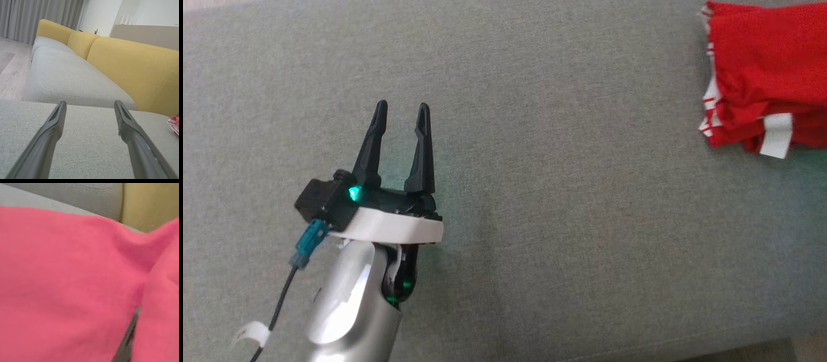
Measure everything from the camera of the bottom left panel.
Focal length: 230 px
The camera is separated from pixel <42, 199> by 36.5 cm.
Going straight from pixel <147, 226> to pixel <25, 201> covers 21.6 cm.
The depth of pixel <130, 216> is 47.4 cm.
